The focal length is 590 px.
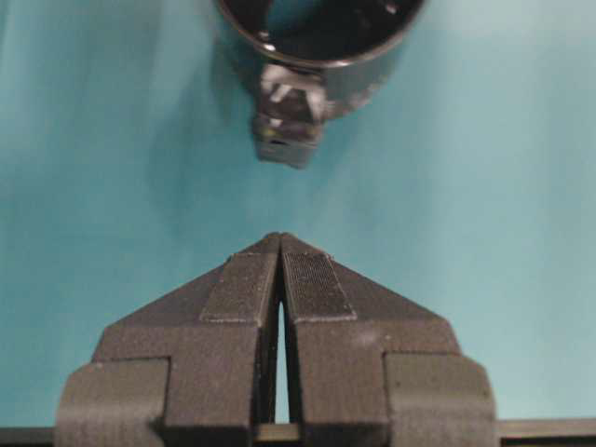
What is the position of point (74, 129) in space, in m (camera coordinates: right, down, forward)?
(-0.085, -0.036, 0.237)

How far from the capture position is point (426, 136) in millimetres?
239

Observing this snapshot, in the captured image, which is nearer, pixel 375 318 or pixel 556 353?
pixel 375 318

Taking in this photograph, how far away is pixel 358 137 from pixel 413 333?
6.10 inches

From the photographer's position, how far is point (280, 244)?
0.498ft

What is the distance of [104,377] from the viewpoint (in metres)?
0.09

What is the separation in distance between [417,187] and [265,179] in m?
0.06

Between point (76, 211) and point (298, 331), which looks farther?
point (76, 211)

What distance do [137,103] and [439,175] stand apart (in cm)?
12.5

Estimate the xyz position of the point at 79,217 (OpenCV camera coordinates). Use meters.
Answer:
(-0.081, -0.001, 0.230)

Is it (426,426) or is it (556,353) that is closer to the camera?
(426,426)

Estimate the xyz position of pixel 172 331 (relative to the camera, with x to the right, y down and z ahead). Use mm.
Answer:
(-18, 18, 93)

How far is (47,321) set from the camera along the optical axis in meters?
0.22

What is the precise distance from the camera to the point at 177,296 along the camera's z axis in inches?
4.30

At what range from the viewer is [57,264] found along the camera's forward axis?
22.6 cm

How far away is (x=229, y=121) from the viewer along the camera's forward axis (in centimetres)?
23.9

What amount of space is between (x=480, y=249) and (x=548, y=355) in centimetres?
4.7

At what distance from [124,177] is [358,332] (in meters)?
0.16

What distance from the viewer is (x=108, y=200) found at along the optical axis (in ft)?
0.76

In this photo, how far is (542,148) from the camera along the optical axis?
238mm

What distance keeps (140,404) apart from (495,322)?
0.17 metres
